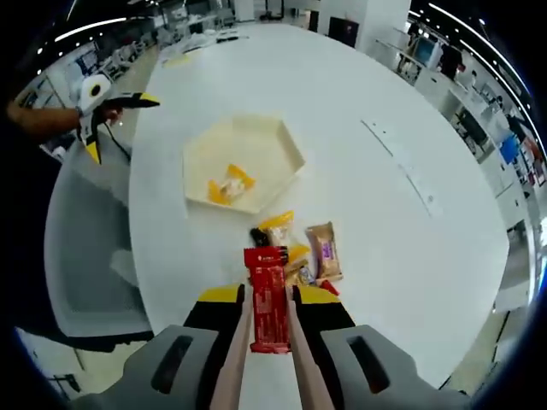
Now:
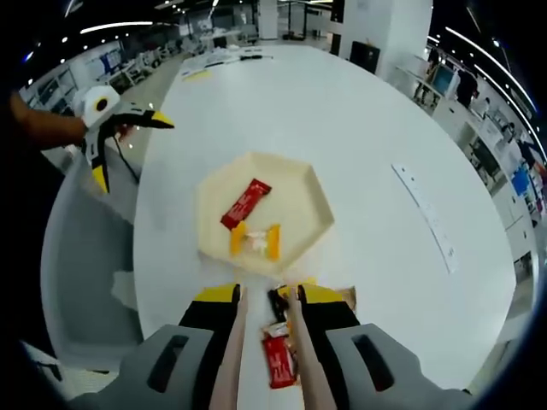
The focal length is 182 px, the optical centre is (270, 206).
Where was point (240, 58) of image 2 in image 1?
[217, 41]
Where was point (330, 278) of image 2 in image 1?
[306, 215]
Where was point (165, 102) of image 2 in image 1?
[148, 88]
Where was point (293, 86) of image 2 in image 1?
[268, 61]
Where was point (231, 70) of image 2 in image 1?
[208, 52]
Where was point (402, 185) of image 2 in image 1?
[373, 137]
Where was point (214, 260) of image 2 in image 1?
[201, 208]
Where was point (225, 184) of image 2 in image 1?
[207, 144]
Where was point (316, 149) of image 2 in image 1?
[289, 110]
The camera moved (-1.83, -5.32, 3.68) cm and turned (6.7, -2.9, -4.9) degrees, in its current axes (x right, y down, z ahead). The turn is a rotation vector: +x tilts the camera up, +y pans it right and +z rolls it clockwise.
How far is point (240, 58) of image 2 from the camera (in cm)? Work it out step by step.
Same point in image 1: (217, 41)
Lens distortion: too large to triangulate
Estimated depth: about 82.2 cm
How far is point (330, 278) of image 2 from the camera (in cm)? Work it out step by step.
Same point in image 1: (306, 215)
Lens distortion: too large to triangulate
Estimated depth: about 24.0 cm
